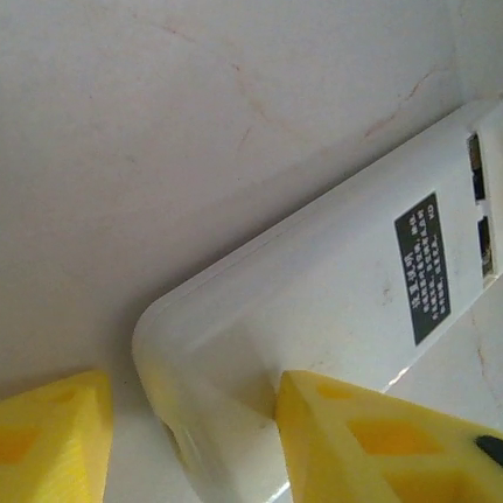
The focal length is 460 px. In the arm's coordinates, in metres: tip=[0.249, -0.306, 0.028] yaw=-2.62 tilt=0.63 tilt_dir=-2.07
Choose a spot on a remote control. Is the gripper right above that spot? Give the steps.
Remote control: at (315, 294)
Going straight down, the gripper lands at: (196, 393)
Offset right in the image ≈ 0.027 m
Offset up in the image ≈ 0.018 m
Image right, in the arm's axes = (cos(yaw), sin(yaw)) = (cos(-2.62), sin(-2.62)) = (-0.867, -0.498)
Image up, in the arm's axes = (-sin(yaw), cos(yaw)) = (0.498, -0.867)
Move = offset right × image right + offset up × image up = 0.027 × (-0.867, -0.498) + 0.018 × (0.498, -0.867) = (-0.014, -0.029) m
New position = tip + move = (0.249, -0.306) + (-0.014, -0.029) = (0.235, -0.335) m
Length of the move = √((-0.014)² + (-0.029)²) = 0.032 m
Lined up (within 0.02 m)? 0.032 ≥ 0.02, so no
